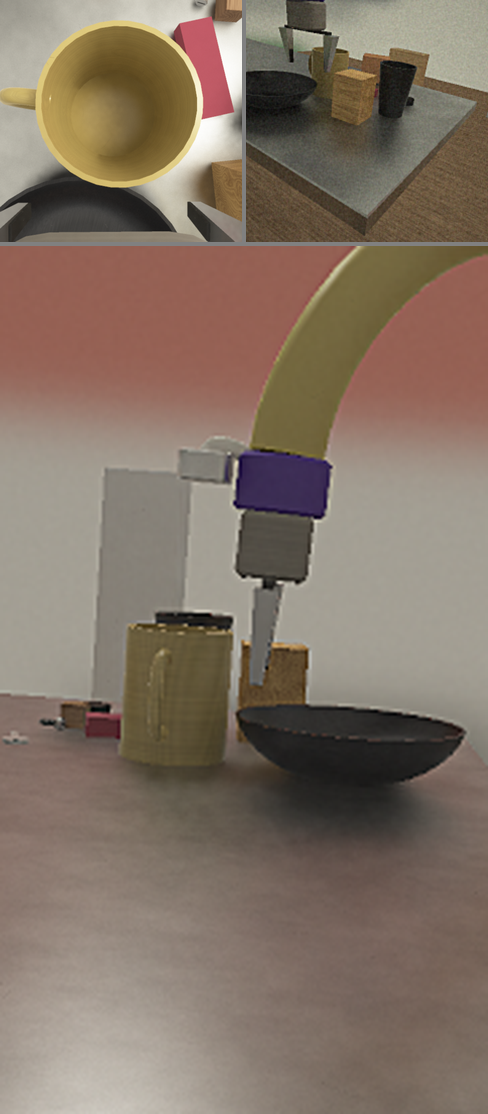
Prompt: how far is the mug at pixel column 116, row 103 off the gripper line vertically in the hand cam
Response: 73 mm up

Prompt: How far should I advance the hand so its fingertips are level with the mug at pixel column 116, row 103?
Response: About 71 mm

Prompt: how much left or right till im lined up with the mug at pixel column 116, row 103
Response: 7 mm to the right

